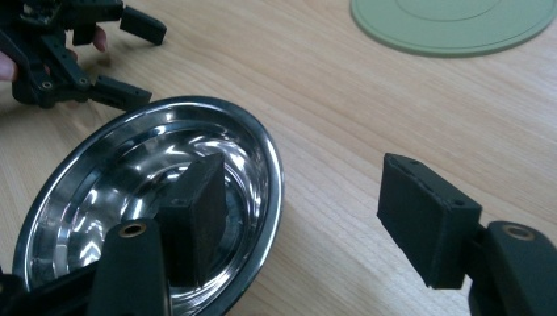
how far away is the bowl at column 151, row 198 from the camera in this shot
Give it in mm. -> The camera is 183mm from the bowl at column 151, row 198.
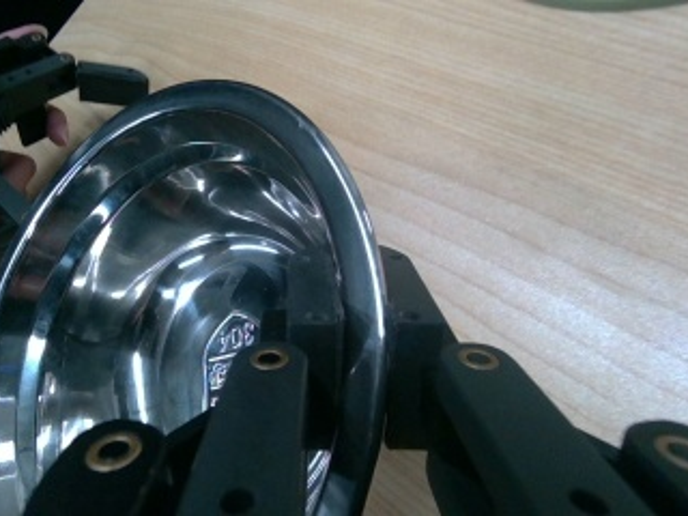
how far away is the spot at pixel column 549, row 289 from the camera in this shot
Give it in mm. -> The camera is 142mm from the spot at pixel column 549, row 289.
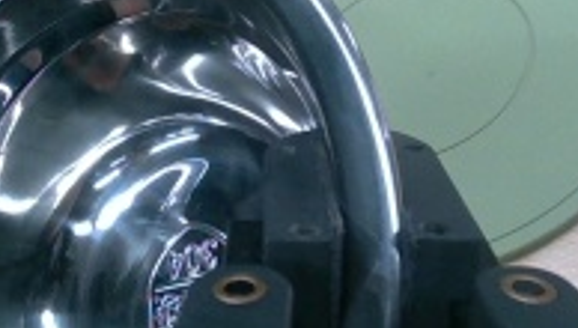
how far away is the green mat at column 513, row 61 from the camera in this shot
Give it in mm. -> The camera is 210mm from the green mat at column 513, row 61.
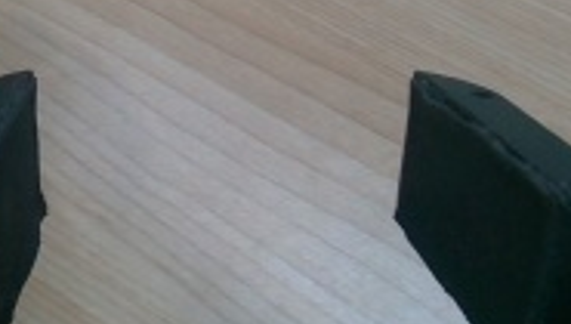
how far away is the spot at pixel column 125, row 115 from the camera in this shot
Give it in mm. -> The camera is 197mm from the spot at pixel column 125, row 115.
